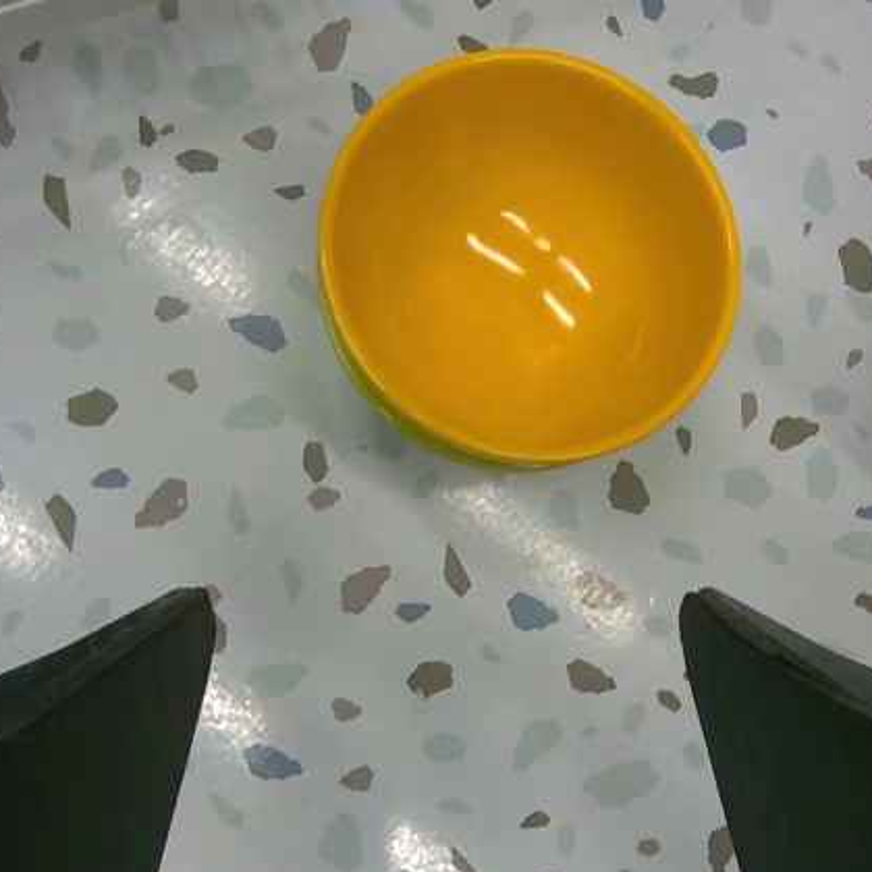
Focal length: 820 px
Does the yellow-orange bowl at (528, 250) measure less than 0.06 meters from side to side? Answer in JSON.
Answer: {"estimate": false}
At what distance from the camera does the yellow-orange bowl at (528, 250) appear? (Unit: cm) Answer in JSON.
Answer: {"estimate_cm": 25}
